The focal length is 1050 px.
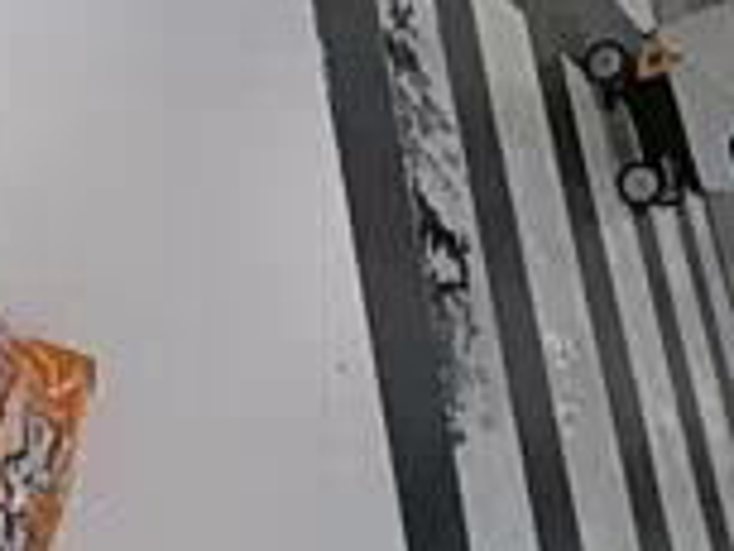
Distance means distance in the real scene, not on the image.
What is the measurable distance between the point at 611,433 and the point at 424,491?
1.41 m

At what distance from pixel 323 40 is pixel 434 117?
554 mm

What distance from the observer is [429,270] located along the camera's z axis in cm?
256.5

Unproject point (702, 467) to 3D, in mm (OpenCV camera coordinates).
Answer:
(1370, 784, 4474)

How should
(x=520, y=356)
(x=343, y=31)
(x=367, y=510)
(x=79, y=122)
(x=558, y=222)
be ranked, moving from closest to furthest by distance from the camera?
(x=79, y=122)
(x=367, y=510)
(x=343, y=31)
(x=520, y=356)
(x=558, y=222)

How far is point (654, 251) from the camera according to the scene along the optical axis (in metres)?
4.78

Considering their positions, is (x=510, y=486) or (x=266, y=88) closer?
(x=266, y=88)

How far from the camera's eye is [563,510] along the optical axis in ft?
9.61

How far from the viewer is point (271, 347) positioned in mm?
465

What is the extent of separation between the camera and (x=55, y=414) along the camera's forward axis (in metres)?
0.34

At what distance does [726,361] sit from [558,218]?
2369 millimetres

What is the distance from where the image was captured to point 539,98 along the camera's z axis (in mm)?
3840

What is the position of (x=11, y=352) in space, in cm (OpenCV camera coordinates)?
(-11.4, 2.4, 32.6)

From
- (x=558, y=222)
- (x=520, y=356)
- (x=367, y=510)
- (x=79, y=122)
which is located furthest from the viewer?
(x=558, y=222)

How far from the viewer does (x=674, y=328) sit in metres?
4.68

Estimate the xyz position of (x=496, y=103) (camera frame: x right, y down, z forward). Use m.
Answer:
(0.406, -0.558, 3.364)

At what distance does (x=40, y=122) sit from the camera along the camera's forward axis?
0.37 m

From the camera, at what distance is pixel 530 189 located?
343.1cm

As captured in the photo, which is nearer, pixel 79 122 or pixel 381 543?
pixel 79 122

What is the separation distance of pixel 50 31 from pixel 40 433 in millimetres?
159

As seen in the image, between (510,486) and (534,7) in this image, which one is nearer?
(510,486)

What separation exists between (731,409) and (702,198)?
1.48 metres

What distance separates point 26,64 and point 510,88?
3.28 meters
